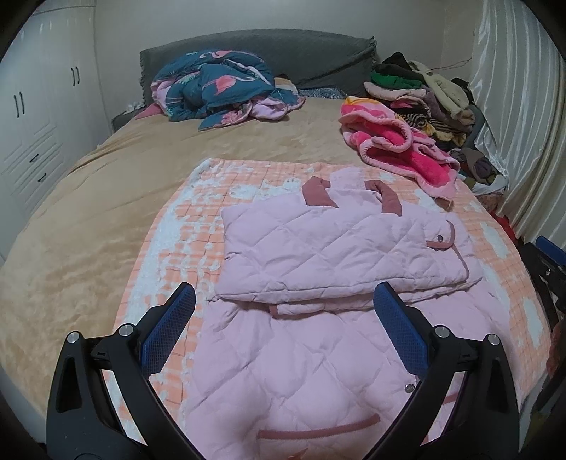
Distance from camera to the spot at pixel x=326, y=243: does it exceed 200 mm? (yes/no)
Yes.
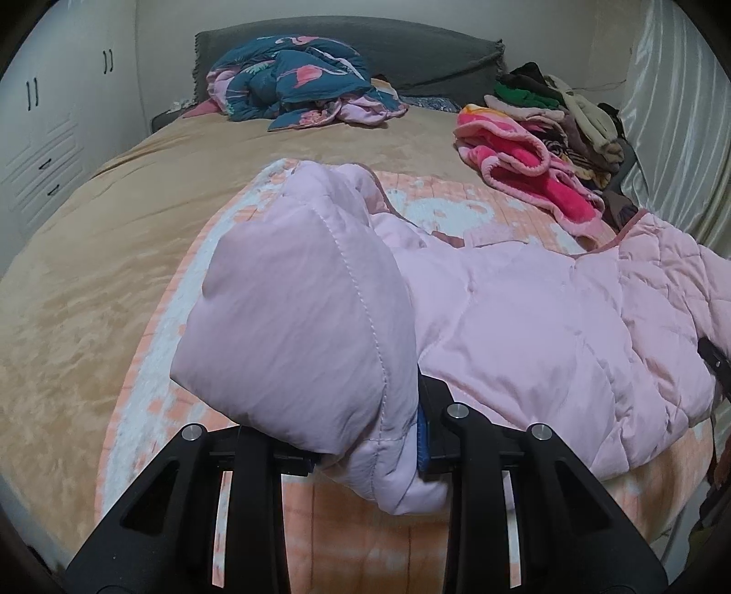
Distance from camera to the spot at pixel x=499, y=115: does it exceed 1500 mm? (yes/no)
No.
